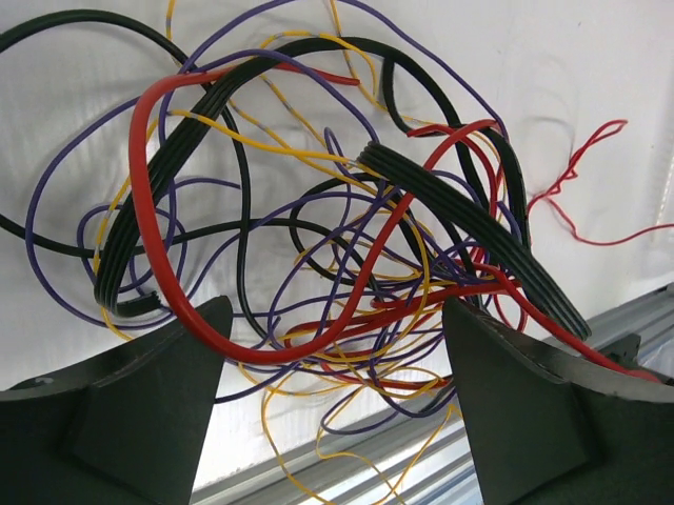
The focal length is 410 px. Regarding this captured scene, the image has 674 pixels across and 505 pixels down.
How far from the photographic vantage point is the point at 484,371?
0.345ft

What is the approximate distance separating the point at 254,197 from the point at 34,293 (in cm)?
8.9

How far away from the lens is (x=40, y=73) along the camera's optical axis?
13.1cm

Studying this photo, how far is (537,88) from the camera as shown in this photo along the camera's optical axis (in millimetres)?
281

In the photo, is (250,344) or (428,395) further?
(428,395)

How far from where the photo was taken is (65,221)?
0.14 meters

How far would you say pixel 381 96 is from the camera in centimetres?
20.8

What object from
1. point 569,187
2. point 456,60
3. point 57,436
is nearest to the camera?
point 57,436

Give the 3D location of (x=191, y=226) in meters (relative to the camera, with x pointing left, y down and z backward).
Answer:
(0.055, -0.016, -0.169)

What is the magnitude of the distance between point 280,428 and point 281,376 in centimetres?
3.5

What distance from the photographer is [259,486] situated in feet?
0.74

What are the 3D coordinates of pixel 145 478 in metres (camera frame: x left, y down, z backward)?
(0.037, 0.045, -0.087)

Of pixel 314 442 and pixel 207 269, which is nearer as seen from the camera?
pixel 207 269

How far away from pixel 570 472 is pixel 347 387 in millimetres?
184

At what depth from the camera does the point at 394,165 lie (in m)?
0.11

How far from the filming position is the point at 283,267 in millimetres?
199

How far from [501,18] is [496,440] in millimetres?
254

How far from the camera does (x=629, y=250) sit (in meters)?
0.45

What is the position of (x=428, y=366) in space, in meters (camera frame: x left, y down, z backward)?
(-0.073, 0.071, -0.283)

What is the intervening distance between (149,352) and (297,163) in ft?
0.40

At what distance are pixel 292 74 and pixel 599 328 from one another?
0.46 meters

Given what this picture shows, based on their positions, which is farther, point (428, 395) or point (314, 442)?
point (428, 395)

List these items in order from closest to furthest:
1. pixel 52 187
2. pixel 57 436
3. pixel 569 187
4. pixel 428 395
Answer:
pixel 57 436 < pixel 52 187 < pixel 428 395 < pixel 569 187
